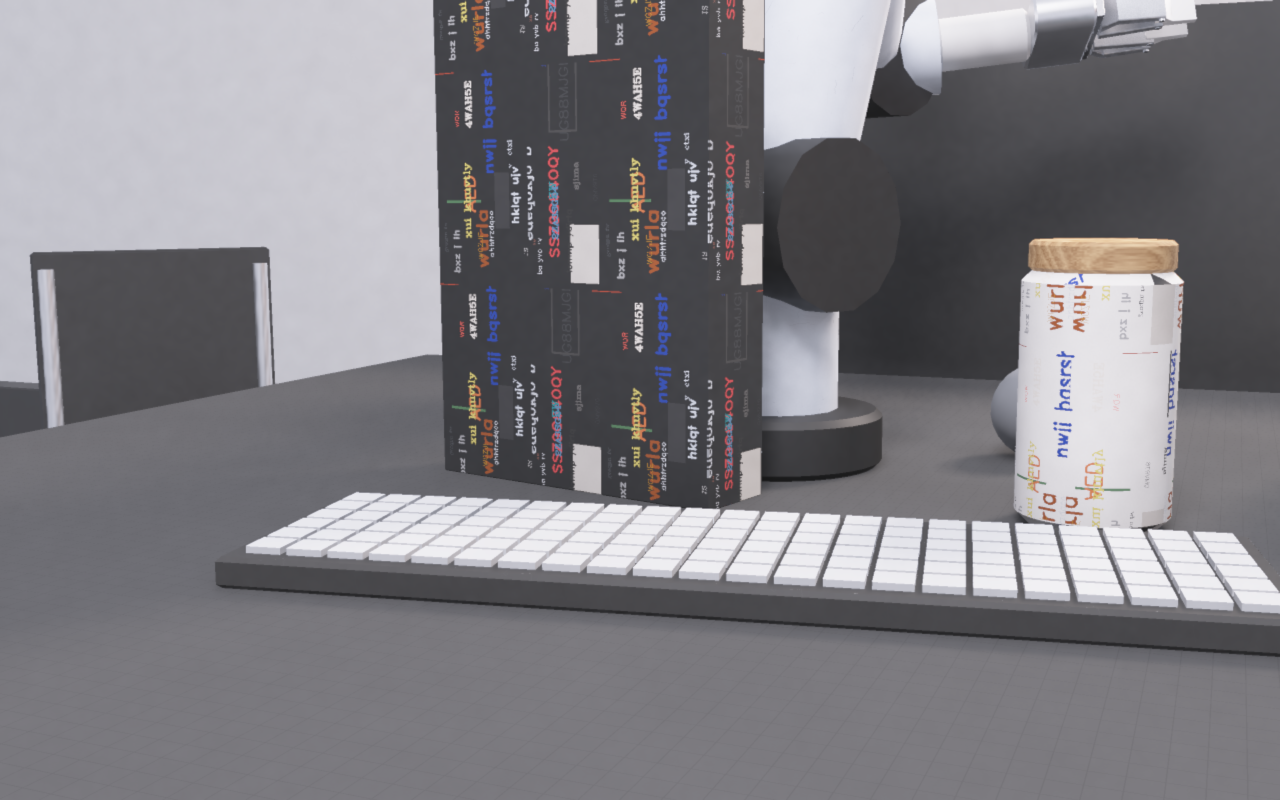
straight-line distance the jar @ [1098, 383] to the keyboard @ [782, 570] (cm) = 20.6
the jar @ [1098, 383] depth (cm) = 65.1
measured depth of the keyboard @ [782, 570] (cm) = 54.7
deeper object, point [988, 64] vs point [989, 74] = point [989, 74]
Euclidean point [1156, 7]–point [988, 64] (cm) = 13.2
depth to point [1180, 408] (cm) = 107.1
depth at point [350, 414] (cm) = 106.3
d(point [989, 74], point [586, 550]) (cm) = 87.0
